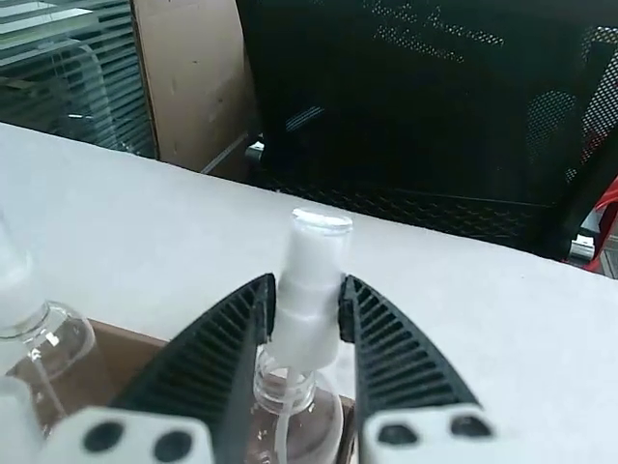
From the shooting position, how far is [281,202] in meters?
0.418

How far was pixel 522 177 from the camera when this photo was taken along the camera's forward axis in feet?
1.732

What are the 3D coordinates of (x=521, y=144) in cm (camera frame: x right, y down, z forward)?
(23.6, -10.1, 50.2)

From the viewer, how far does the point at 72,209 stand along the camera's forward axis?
37.3 centimetres

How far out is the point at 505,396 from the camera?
27.4cm

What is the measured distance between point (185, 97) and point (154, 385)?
1277 millimetres

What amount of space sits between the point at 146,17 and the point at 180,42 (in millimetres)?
149

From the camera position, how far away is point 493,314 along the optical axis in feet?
1.084

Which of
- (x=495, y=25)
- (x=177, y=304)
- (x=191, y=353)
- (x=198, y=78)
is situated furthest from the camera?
(x=198, y=78)

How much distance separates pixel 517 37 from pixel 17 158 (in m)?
0.506

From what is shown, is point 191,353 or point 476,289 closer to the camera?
point 191,353

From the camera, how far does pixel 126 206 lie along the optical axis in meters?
0.384

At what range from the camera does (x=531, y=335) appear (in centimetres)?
31.7

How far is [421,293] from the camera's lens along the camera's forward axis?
0.339m

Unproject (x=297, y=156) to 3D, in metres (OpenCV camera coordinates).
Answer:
(-0.025, -0.104, 0.595)

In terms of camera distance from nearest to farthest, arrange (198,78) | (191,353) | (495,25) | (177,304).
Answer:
1. (191,353)
2. (177,304)
3. (495,25)
4. (198,78)

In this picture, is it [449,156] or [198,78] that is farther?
[198,78]

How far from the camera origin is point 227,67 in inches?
56.54

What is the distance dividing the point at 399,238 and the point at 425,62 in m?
0.210

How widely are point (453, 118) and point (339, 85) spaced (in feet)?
0.453

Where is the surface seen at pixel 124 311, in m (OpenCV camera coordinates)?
(-0.127, 0.052, 0.289)

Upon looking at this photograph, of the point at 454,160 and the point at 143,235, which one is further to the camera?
the point at 454,160

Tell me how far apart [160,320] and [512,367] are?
236mm
